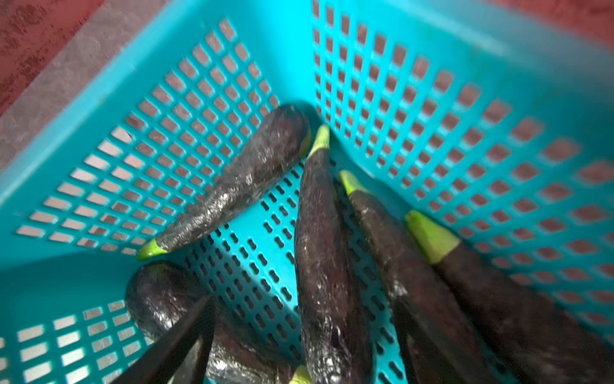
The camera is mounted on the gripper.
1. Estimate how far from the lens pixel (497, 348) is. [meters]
around 0.107 m
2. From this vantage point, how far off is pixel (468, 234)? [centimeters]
around 12.5 cm
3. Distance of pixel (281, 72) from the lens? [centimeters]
around 16.0 cm
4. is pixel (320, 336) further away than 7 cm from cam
yes
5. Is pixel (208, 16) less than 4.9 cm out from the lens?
no
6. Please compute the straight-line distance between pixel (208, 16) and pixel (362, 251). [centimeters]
around 16.6 cm
